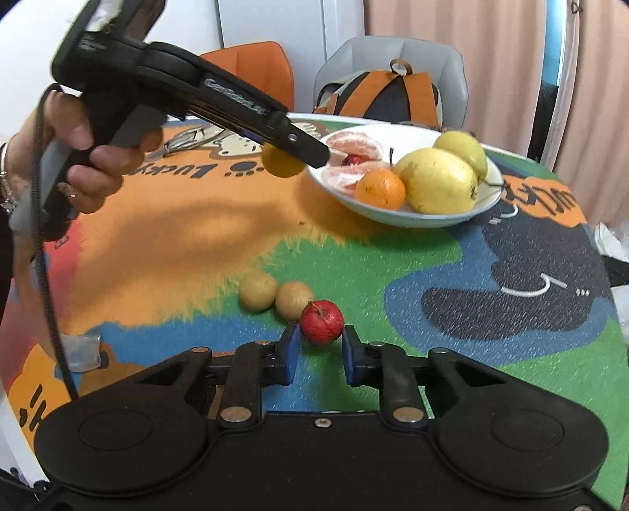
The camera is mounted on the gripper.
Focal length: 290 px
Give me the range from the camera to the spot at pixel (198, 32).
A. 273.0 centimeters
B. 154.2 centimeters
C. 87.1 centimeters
C
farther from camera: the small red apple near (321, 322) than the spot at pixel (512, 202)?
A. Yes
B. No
B
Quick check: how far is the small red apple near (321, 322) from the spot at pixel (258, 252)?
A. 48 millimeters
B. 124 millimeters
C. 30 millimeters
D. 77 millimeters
B
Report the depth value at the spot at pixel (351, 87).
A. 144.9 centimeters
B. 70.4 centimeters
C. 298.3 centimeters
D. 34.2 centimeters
B
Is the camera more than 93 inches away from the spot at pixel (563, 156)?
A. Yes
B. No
B
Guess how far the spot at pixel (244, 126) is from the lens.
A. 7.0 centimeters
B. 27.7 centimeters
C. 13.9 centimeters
C
